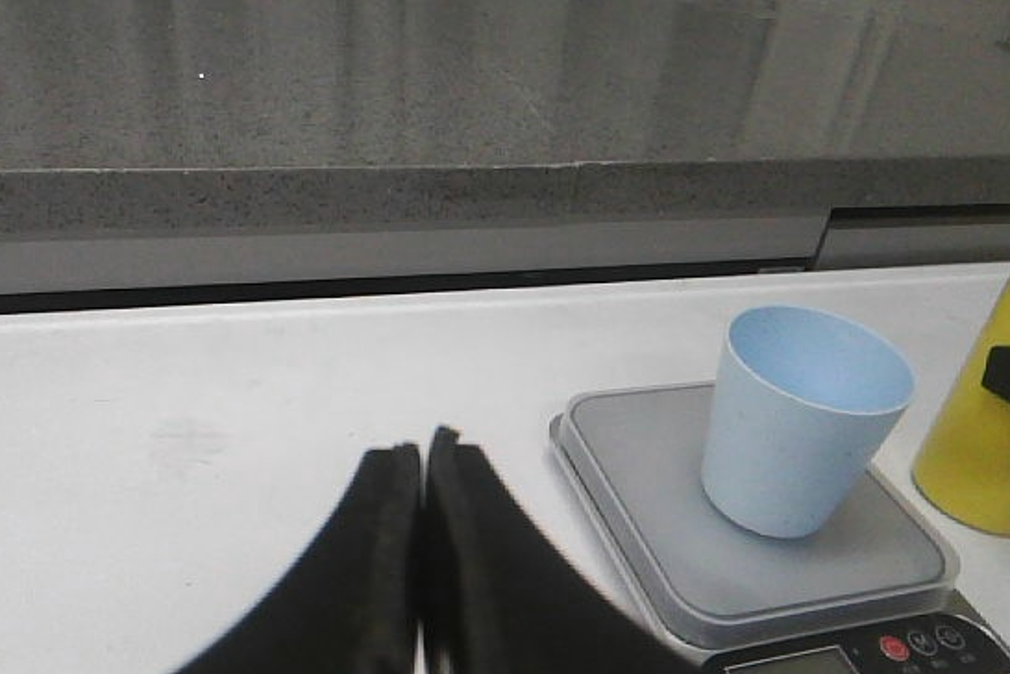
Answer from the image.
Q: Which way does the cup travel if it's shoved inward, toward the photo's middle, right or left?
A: left
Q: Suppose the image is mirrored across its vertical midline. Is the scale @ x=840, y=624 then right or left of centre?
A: left
